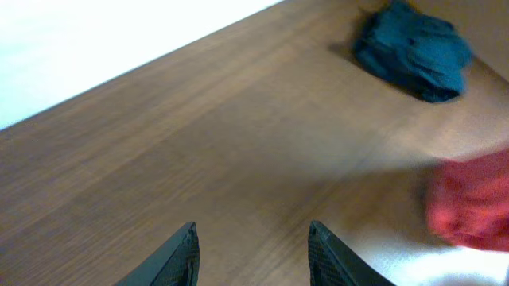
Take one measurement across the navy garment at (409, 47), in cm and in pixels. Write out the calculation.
Real size ≈ 23.9 cm
Endpoints: (365, 25), (460, 73)
Size in the image = sqrt((460 - 365)^2 + (73 - 25)^2) = 106 px
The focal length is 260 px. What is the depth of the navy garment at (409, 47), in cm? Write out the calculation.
Distance from the camera = focal length * real size / size in the image = 260 * 23.9 / 106 = 58.6 cm
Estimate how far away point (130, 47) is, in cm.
42.4
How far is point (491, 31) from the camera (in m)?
0.701
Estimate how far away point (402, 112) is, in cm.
57.3
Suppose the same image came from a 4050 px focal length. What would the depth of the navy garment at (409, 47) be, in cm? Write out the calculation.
Distance from the camera = focal length * real size / size in the image = 4050 * 23.9 / 106 = 913.2 cm
